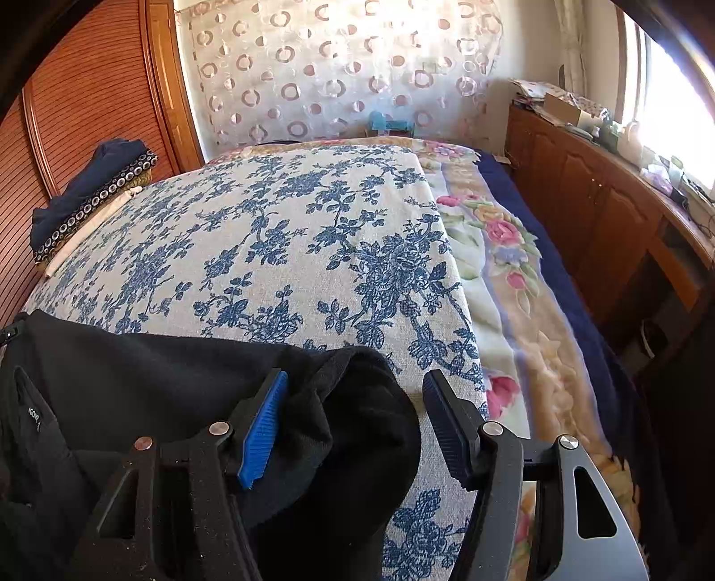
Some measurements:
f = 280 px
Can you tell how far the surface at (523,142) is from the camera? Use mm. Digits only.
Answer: 1352
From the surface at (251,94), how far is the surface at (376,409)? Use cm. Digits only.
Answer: 231.5
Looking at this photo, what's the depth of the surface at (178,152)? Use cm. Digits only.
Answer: 106.2
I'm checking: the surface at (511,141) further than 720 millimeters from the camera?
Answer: yes
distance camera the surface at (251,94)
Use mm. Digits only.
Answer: 1528
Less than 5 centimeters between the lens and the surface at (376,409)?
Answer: no
